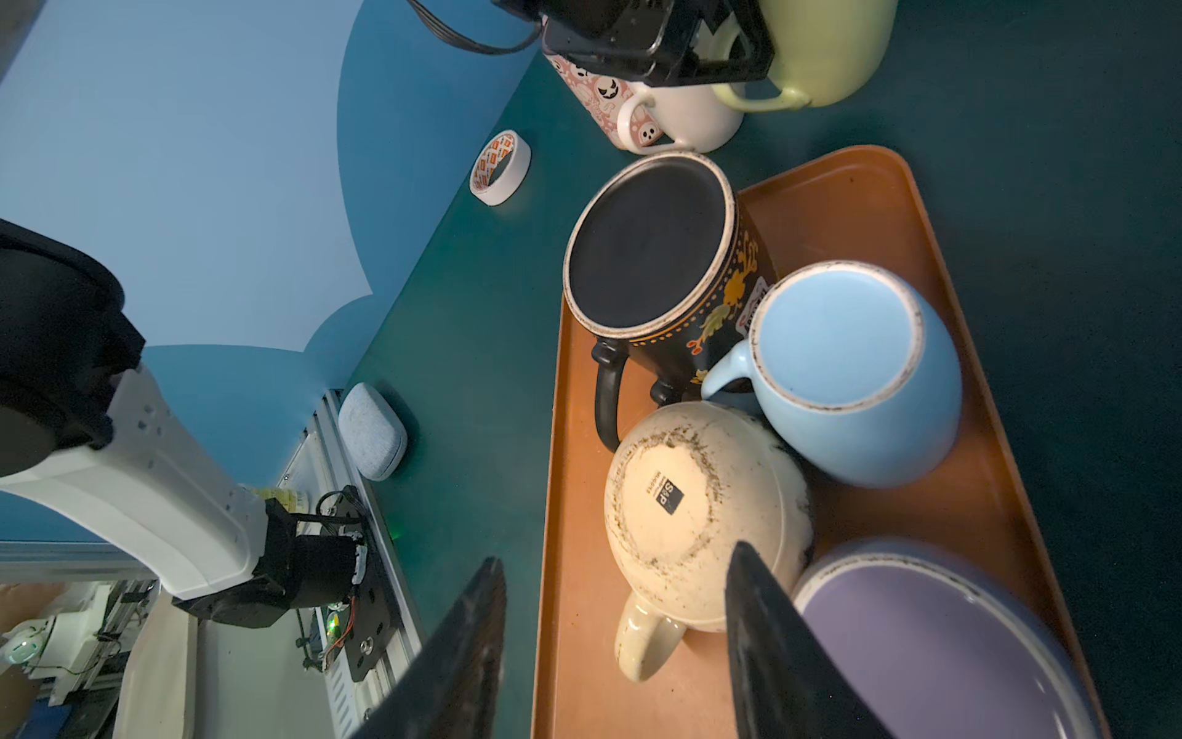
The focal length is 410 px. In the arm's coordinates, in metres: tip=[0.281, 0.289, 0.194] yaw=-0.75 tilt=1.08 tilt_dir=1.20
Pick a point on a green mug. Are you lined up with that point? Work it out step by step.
Green mug: pixel (832, 58)
Where the gripper would land if lowered straight down: (781, 571)
Error right in the picture ≈ 0.094 m
Error up in the picture ≈ 0.223 m
Picture right, in the arm's axes = (cos(yaw), sin(yaw)) = (cos(-0.75), sin(-0.75)) = (0.732, -0.682)
Picture up, in the arm's axes = (-sin(yaw), cos(yaw)) = (0.682, 0.732)
Move = error right × picture right + error up × picture up = 0.094 × (0.732, -0.682) + 0.223 × (0.682, 0.732) = (0.221, 0.099) m
New position = tip + move = (0.281, 0.289) + (0.221, 0.099) = (0.502, 0.388) m
Length of the move = √(0.221² + 0.099²) = 0.242 m
Lined up (within 0.02 m)? 0.242 ≥ 0.02, so no
